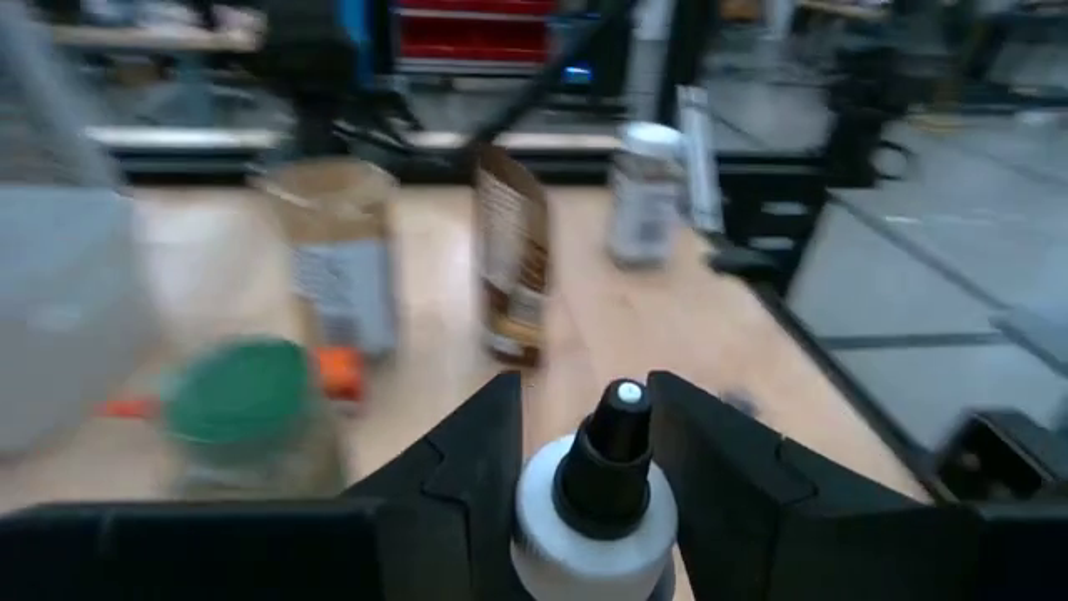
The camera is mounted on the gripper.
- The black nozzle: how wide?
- approx. 13 millimetres
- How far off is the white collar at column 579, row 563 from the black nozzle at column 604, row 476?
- approx. 14 millimetres
